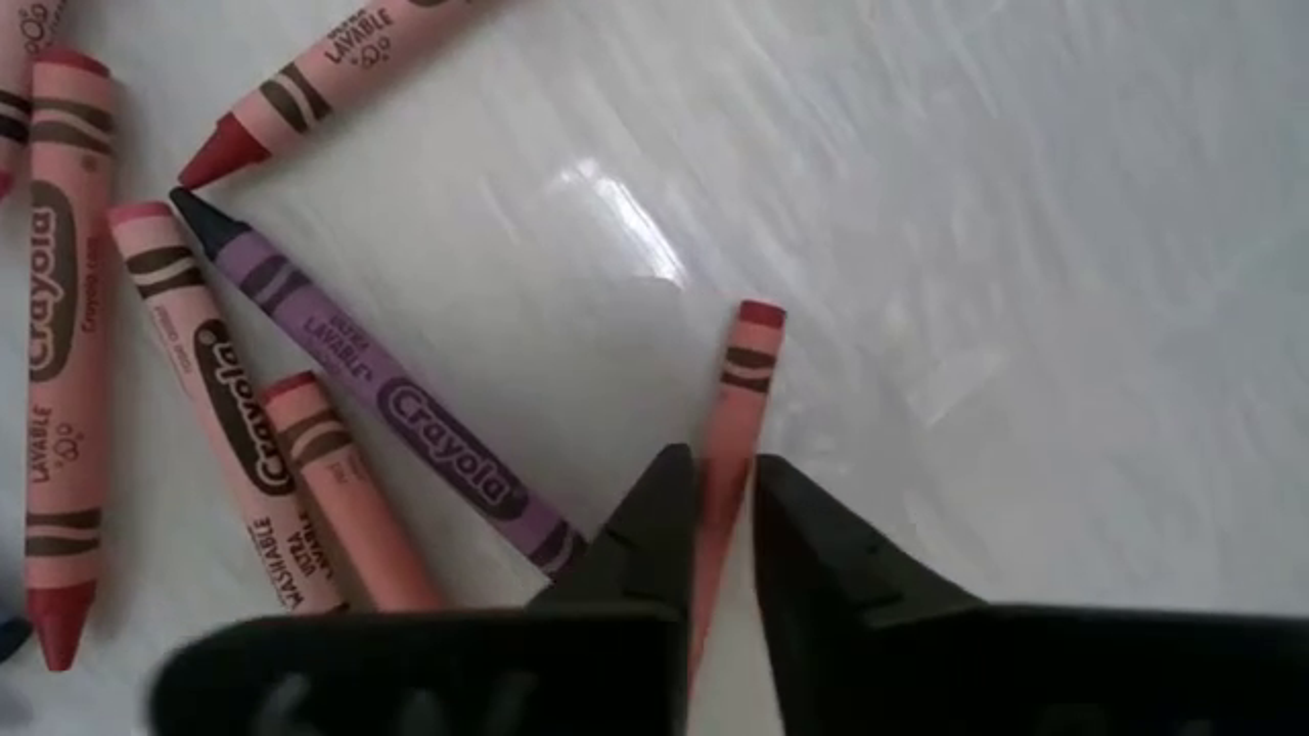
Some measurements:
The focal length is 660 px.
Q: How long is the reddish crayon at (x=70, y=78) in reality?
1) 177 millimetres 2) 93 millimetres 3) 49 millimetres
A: 2
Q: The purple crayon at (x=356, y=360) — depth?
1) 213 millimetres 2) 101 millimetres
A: 2
